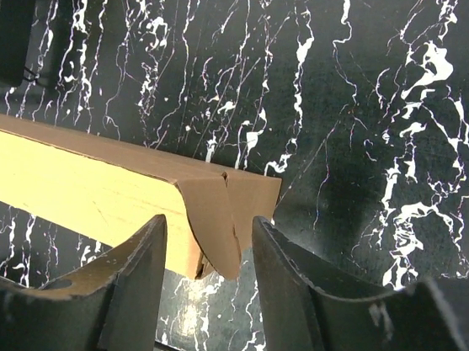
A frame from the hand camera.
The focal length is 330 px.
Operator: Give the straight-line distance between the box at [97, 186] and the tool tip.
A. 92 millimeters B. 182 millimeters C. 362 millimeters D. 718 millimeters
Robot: A
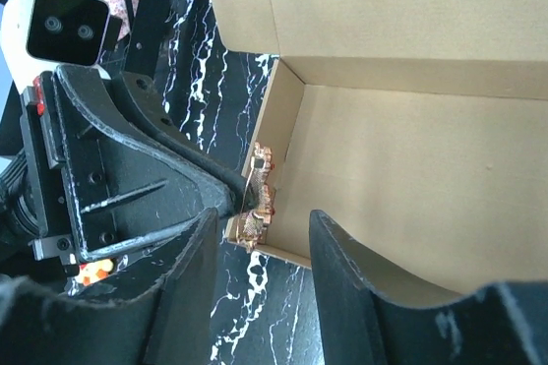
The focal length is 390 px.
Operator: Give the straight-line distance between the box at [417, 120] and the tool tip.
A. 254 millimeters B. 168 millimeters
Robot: A
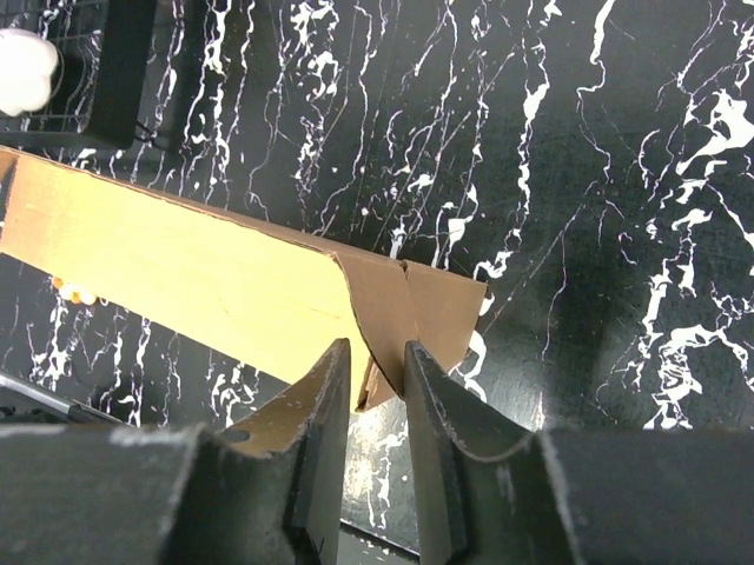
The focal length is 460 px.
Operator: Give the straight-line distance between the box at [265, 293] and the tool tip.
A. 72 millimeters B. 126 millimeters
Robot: A
